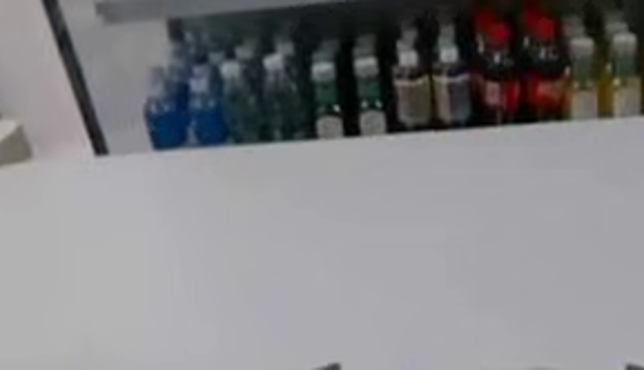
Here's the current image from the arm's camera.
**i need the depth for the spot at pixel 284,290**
About 30.6 cm.

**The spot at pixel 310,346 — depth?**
27.3 cm.

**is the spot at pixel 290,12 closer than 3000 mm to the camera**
Yes.

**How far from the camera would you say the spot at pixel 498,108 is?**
122.5 cm, roughly.

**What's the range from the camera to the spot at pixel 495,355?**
Roughly 24.9 cm from the viewpoint.

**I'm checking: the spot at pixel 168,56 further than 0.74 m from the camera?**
Yes.

